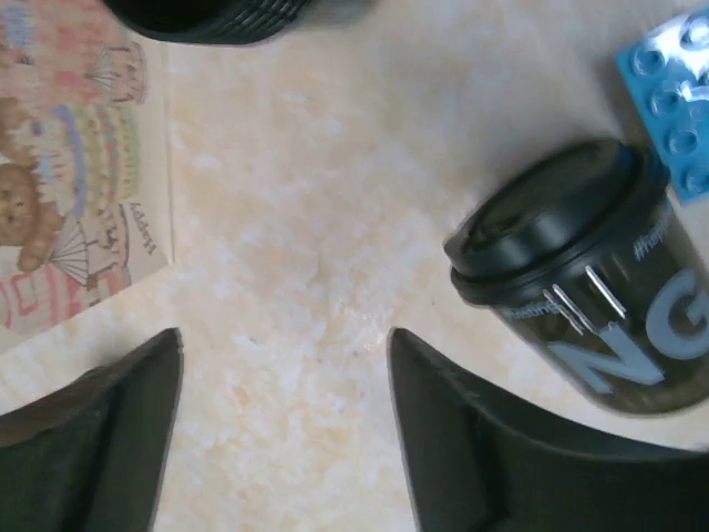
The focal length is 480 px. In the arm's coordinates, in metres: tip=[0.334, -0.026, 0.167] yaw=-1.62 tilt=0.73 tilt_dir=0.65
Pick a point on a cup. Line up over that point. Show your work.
Cup: at (603, 289)
Going straight down, the gripper lands at: (420, 230)
Gap right in the image ~ 0.087 m
Gap up in the image ~ 0.008 m (measured in the arm's xy plane; from this camera angle, the point appears below the landing spot)
Image right, in the arm's axes = (cos(yaw), sin(yaw)) = (cos(-1.62), sin(-1.62)) = (-0.049, -0.999)
Image up, in the arm's axes = (-sin(yaw), cos(yaw)) = (0.999, -0.049)
Move = gap right * image right + gap up * image up = 0.087 * (-0.049, -0.999) + 0.008 * (0.999, -0.049) = (0.004, -0.087) m
Target = tip + move = (0.334, -0.026) + (0.004, -0.087) = (0.338, -0.113) m
Distance to move = sqrt(0.004**2 + (-0.087)**2) = 0.087 m
Lined up to begin with (within 0.02 m)? 0.087 >= 0.02, so no
